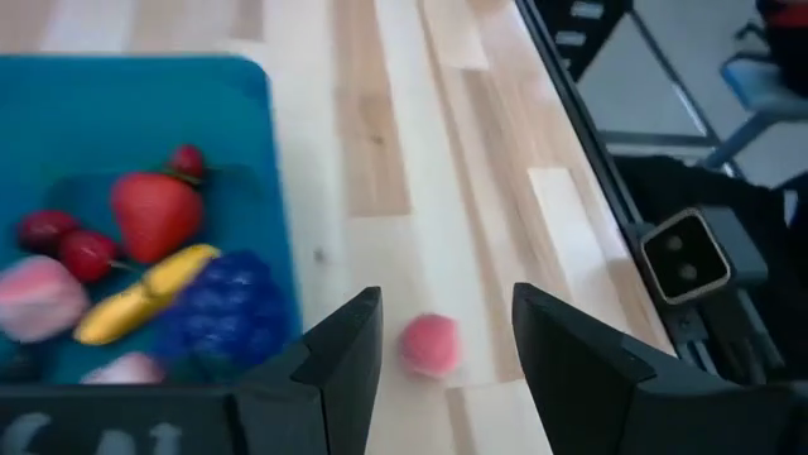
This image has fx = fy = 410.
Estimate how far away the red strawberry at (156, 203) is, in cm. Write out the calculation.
Physical span ≈ 3.7 cm
Opposite edges: (147, 173), (172, 250)
Span in the image = √((172 − 147)² + (250 − 173)²) = 81 px
Depth = focal length × physical span / span in the image = 410 × 3.7 / 81 = 18.7 cm
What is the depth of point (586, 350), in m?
0.069
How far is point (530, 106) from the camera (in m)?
0.326
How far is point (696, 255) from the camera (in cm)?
22.2
